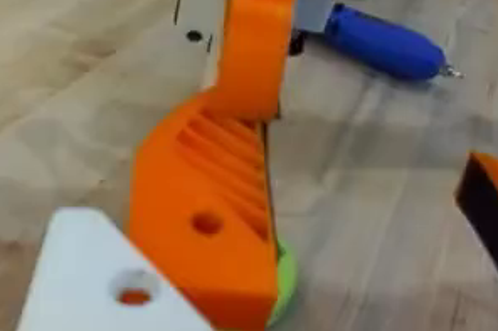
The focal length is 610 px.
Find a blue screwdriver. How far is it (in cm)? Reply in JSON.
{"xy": [386, 46], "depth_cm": 58.9}
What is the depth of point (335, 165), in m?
0.48
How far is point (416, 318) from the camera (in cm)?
36.6
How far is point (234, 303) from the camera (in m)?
0.14
